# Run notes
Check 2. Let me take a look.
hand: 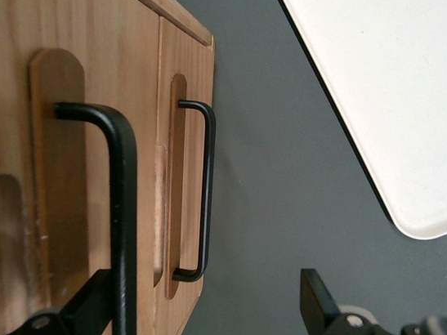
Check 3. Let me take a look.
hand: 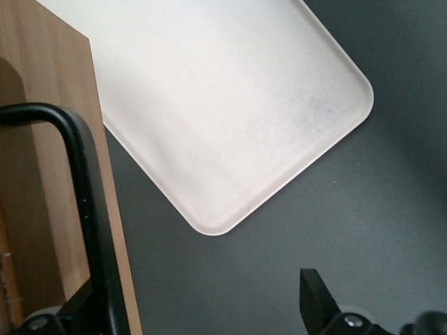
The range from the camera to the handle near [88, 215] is 11.8 cm.
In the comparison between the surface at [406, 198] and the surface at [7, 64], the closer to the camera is the surface at [7, 64].
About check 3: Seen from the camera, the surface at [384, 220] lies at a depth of 38.4 cm.
